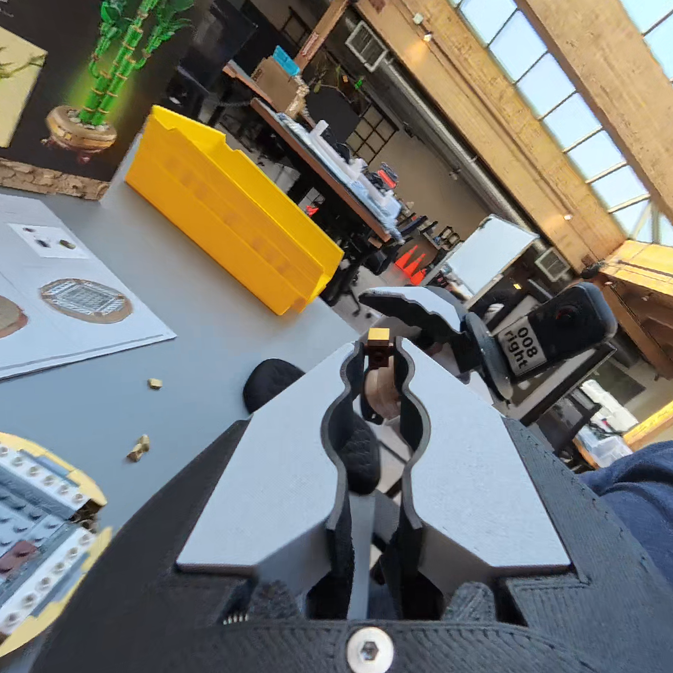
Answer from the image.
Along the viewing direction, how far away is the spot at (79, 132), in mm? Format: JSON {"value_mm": 418}
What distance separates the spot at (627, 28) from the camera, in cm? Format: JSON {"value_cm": 356.3}
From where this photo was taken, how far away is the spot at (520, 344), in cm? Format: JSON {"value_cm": 29.3}
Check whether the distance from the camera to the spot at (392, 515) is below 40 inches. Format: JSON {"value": true}
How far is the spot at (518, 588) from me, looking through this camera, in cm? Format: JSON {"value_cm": 5.4}
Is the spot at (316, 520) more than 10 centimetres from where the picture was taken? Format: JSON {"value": false}
